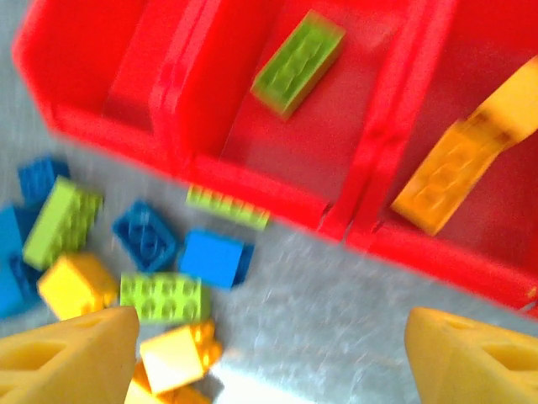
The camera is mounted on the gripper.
[request] Could the gripper sweep through the whole left half of the photo and hit the orange brick at pixel [441, 181]?
[reply] no
[request] Which of the two gets the larger horizontal pixel coordinate, the orange brick at pixel [441, 181] or the green brick at pixel [298, 62]?
[reply] the orange brick
[request] If the robot must leave behind whichever item appears nearer the bottom of the photo, which of the orange brick at pixel [441, 181] or the green brick at pixel [298, 62] does it take?
[reply] the green brick
[request] If each object's y is its pixel distance from the top edge of the image, which is farther from zero, the orange brick at pixel [441, 181] or the green brick at pixel [298, 62]?
[reply] the orange brick
